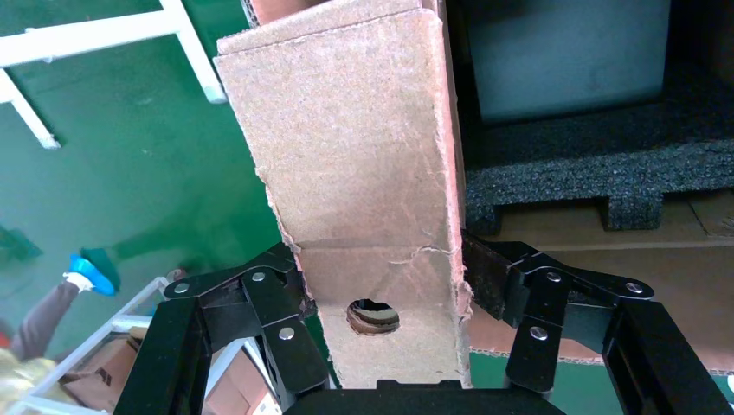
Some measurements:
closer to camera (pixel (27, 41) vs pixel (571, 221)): pixel (571, 221)
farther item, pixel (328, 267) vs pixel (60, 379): pixel (60, 379)
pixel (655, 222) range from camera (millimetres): 294
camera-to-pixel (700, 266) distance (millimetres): 258
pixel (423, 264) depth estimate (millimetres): 122
